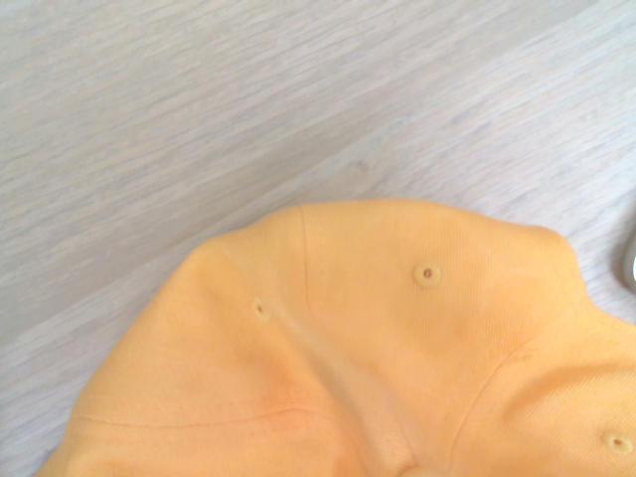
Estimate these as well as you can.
How far is pixel (77, 143) from me, looking through this camera? Approx. 9 inches.
Measure how far pixel (584, 182) and pixel (77, 143) are from each other. Approx. 8 inches.
Estimate the camera's range to pixel (522, 205). Approx. 9 inches.
